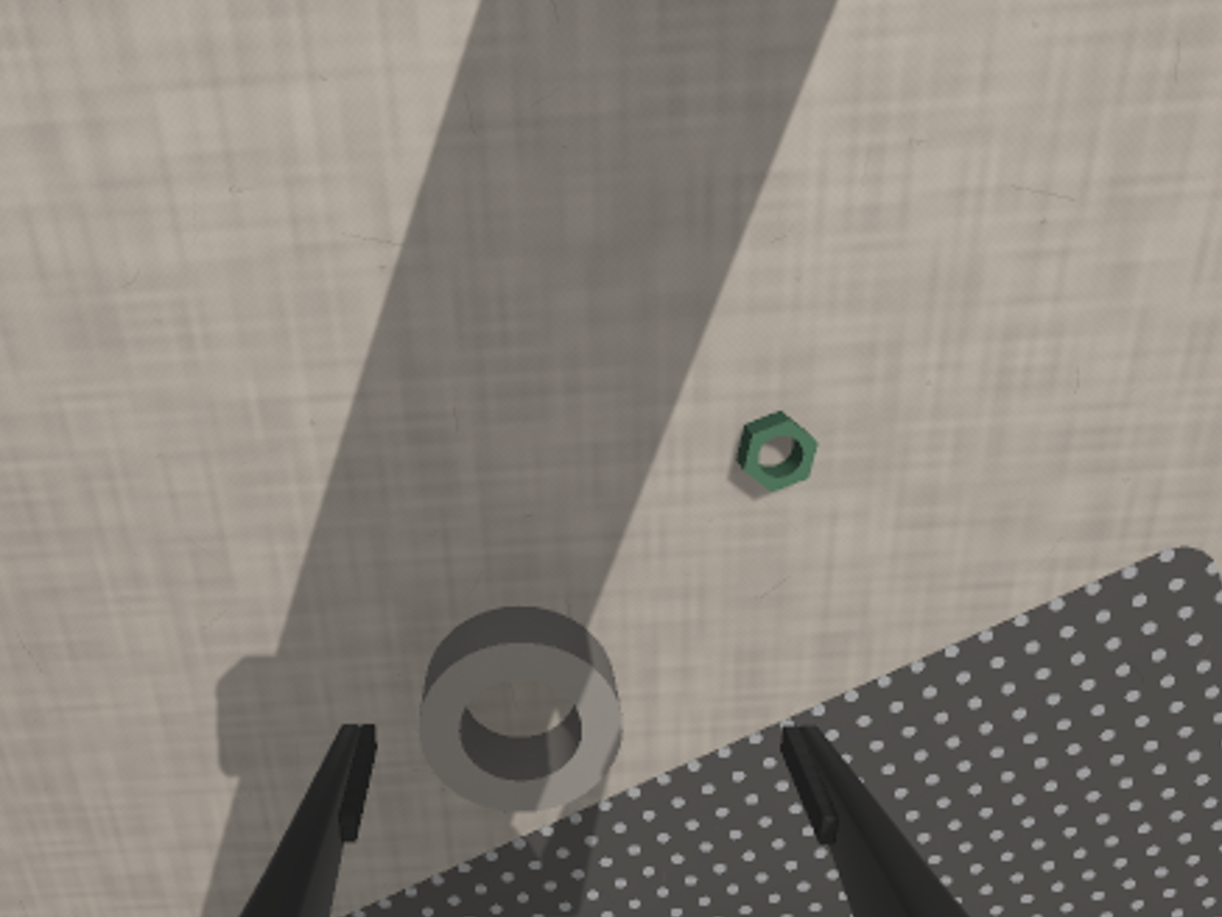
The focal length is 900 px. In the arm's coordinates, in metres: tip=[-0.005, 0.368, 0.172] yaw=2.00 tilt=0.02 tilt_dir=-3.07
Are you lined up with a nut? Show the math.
Nut: pixel (787, 468)
Going straight down, the gripper lands at: (553, 523)
Gap right in the image ~ 0.057 m
Gap up in the image ~ 0.017 m
Image right, in the arm's axes = (cos(yaw), sin(yaw)) = (cos(2.00), sin(2.00)) = (-0.416, 0.909)
Image up, in the arm's axes = (-sin(yaw), cos(yaw)) = (-0.909, -0.416)
Move = gap right * image right + gap up * image up = 0.057 * (-0.416, 0.909) + 0.017 * (-0.909, -0.416) = (-0.039, 0.045) m
Target = tip + move = (-0.005, 0.368) + (-0.039, 0.045) = (-0.044, 0.413) m
Length of the move = sqrt((-0.039)**2 + 0.045**2) = 0.060 m
Lined up (within 0.02 m)? 0.060 >= 0.02, so no
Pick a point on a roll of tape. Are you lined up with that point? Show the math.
Roll of tape: pixel (527, 759)
Going straight down, the gripper lands at: (553, 523)
Gap right in the image ~ -0.006 m
Gap up in the image ~ -0.066 m
Image right, in the arm's axes = (cos(yaw), sin(yaw)) = (cos(2.00), sin(2.00)) = (-0.416, 0.909)
Image up, in the arm's axes = (-sin(yaw), cos(yaw)) = (-0.909, -0.416)
Move = gap right * image right + gap up * image up = -0.006 * (-0.416, 0.909) + (-0.066) * (-0.909, -0.416) = (0.062, 0.022) m
Target = tip + move = (-0.005, 0.368) + (0.062, 0.022) = (0.057, 0.390) m
Length of the move = sqrt(0.062**2 + 0.022**2) = 0.066 m
Lined up (within 0.02 m)? 0.066 >= 0.02, so no
